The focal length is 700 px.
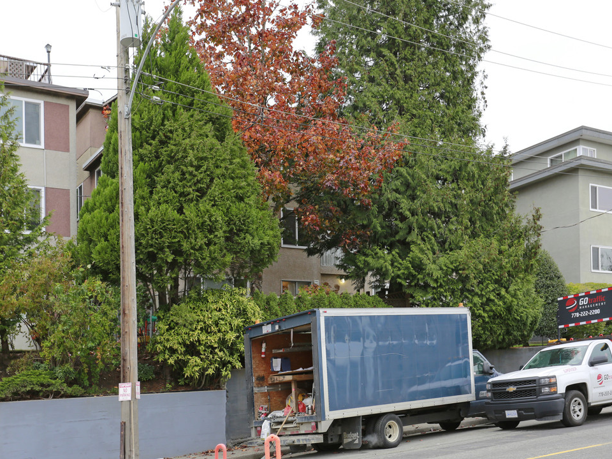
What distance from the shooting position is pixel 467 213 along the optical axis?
21.9 metres

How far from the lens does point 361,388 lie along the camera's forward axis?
45.4 feet

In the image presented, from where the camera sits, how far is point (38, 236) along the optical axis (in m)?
16.7

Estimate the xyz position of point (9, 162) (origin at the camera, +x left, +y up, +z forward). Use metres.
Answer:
(6.95, 1.56, 16.26)

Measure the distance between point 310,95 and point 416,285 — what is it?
6529mm

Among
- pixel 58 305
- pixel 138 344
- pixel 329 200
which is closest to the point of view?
pixel 58 305

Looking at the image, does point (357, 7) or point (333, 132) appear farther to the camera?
point (357, 7)

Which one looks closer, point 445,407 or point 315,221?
point 445,407

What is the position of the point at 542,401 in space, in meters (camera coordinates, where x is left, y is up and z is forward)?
(-4.93, -3.59, 14.82)

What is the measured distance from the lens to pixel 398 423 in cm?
1458

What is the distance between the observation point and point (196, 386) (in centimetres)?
1622

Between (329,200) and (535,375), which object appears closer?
(535,375)

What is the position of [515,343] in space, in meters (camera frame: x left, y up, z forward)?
(-7.11, -3.89, 24.09)

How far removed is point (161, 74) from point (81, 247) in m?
4.48

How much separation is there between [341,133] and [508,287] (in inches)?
282

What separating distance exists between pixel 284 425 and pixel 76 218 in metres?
12.5

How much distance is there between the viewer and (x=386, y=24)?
2282cm

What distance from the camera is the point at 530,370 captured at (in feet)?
52.8

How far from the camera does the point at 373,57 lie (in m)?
22.8

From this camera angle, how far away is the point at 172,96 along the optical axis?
1645 centimetres

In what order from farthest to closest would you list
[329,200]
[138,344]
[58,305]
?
[329,200]
[138,344]
[58,305]

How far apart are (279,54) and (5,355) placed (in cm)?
1120

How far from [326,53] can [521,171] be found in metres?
19.6
